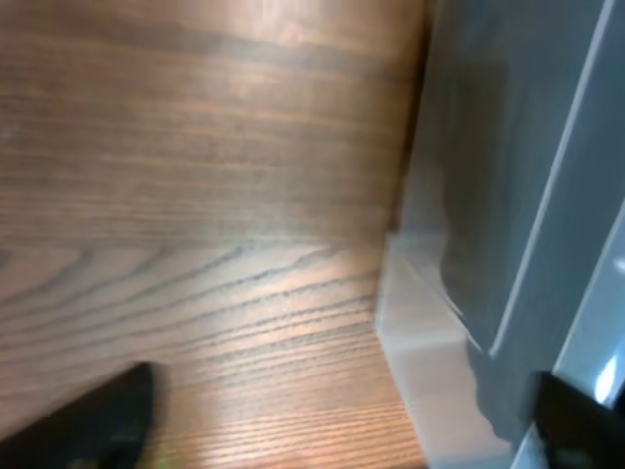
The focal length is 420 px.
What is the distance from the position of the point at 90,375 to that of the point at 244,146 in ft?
0.455

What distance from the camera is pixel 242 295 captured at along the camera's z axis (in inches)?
8.49

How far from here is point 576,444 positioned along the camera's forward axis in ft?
0.235

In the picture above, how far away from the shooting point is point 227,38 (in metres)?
0.162

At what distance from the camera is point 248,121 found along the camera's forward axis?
0.178m

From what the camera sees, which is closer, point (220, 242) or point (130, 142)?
point (130, 142)

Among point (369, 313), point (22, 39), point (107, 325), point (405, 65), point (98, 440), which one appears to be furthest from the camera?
point (369, 313)

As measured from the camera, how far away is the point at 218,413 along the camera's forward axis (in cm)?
24.8

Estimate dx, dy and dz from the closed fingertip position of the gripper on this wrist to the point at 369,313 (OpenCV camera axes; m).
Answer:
(0.026, 0.011, 0.145)

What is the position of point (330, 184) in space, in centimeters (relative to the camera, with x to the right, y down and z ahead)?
(0.9, -2.3, 19.9)

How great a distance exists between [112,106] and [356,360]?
18.4cm

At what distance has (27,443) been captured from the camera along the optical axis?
0.062 metres

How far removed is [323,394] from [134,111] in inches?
7.45

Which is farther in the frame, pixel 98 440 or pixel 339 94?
pixel 339 94

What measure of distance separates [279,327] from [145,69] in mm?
138

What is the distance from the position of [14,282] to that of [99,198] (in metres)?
0.053

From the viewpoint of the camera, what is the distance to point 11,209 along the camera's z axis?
0.174 metres

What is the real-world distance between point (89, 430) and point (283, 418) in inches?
8.20

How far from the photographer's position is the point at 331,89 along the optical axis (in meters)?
0.179

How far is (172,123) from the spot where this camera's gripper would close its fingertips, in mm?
126

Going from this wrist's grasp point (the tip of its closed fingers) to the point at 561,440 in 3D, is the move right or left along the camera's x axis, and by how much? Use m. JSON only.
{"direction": "right", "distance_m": 0.041}

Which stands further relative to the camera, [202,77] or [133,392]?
[202,77]

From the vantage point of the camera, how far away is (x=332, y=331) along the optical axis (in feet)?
0.787

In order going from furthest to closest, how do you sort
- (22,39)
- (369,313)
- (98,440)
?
(369,313) > (22,39) > (98,440)

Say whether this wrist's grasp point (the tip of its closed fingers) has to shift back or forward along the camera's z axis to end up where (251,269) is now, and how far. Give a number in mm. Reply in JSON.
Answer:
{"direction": "forward", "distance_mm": 115}

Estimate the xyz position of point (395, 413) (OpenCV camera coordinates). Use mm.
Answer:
(57, 124, 287)

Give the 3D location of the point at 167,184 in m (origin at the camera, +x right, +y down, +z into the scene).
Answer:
(-0.060, -0.021, 0.183)
